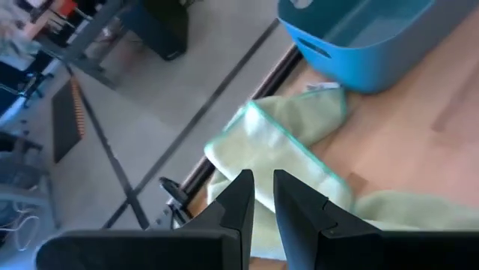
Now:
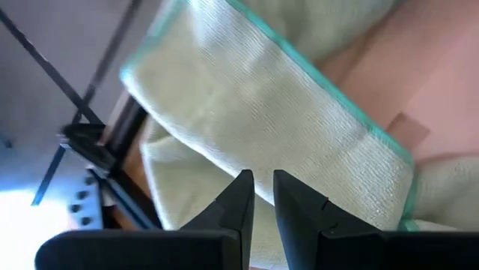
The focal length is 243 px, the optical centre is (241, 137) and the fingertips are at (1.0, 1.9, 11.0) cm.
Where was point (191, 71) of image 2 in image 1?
[242, 147]
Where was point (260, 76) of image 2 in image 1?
[277, 149]
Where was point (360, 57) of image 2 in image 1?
[330, 145]
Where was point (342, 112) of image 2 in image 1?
[316, 166]
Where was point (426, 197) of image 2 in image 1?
[360, 210]
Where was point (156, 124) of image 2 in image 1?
[219, 173]
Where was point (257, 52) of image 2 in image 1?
[276, 138]
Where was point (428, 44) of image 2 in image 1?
[362, 138]
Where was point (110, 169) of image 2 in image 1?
[183, 203]
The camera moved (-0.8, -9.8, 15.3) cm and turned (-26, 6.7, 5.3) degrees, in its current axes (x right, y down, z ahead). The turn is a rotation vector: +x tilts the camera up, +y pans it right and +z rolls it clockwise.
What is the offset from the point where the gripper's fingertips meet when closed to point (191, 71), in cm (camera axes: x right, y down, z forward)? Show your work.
In image 1: (242, 147)
Lens distortion: small
With the camera's turn undone = (242, 147) rotated by (26, -6.7, -5.3) degrees = (207, 32)
Parallax in y = 32 - 71 = -39 px
Pixels from centre = 32 - 137 = -105 px
Depth = (focal length * move down - pixels from centre * move ahead) / parallax = (243 * (-9.8) - (-105) * 15.3) / (-39) = (-2381.4 - (-1606.5)) / (-39) = -774.9 / (-39) = 19.9 cm
Right of the camera = (x - centre x) * depth / focal length = (191 - 241) * 19.9 / 243 = -4.1 cm
Down from the camera = (y - centre y) * depth / focal length = (71 - 137) * 19.9 / 243 = -5.4 cm
Offset = (right, down, depth) - fingertips = (-4.1, -5.4, 19.9) - (1.0, 1.9, 11.0) = (-5.1, -7.3, 8.9) cm
Between the fingers? no
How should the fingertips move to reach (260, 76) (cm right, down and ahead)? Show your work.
In image 1: (277, 149)
Lens distortion: small
With the camera's turn undone = (277, 149) rotated by (26, -6.7, -5.3) degrees = (245, 31)
Parallax in y = 31 - 76 = -45 px
Pixels from centre = 31 - 137 = -106 px
Depth = (focal length * move down - pixels from centre * move ahead) / parallax = (243 * (-9.8) - (-106) * 15.3) / (-45) = (-2381.4 - (-1621.8)) / (-45) = -759.6 / (-45) = 16.9 cm
Right of the camera = (x - centre x) * depth / focal length = (260 - 241) * 16.9 / 243 = 1.3 cm
Down from the camera = (y - centre y) * depth / focal length = (76 - 137) * 16.9 / 243 = -4.2 cm
Offset = (right, down, depth) - fingertips = (1.3, -4.2, 16.9) - (1.0, 1.9, 11.0) = (0.3, -6.1, 5.9) cm
Between the fingers? no
